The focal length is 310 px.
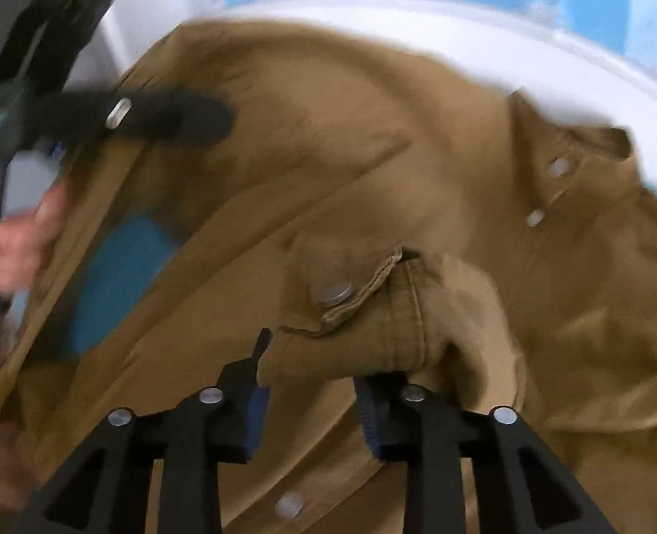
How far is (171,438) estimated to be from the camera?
0.058 meters

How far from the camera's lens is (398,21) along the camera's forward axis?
0.266 m

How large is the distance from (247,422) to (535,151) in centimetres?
28.4

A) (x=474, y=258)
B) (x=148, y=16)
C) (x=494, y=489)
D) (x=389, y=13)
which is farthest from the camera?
(x=148, y=16)

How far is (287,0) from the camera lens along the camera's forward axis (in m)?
0.323

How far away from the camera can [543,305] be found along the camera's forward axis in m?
0.170

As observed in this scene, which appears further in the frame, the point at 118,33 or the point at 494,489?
the point at 118,33

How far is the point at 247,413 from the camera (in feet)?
0.238

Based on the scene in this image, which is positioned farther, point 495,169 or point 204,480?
point 495,169

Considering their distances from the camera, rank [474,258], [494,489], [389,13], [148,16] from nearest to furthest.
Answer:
[494,489]
[474,258]
[389,13]
[148,16]

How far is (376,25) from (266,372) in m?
0.384

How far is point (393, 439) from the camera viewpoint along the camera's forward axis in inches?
2.54

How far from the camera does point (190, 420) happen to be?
6.5 cm

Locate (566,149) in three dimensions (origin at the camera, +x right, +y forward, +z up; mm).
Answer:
(211, 199, 100)

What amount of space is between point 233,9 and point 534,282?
1.952 ft

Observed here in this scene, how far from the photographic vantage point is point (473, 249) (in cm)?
20.0

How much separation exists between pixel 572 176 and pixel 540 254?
3.34 inches

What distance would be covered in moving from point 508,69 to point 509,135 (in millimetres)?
84

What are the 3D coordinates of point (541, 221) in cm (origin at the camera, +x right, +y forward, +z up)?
(17.7, 21.2, 3.6)

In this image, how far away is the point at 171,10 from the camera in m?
0.477

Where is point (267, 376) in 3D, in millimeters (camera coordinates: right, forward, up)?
(-17, 85, -32)

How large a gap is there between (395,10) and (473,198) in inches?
9.43

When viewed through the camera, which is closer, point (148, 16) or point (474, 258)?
point (474, 258)
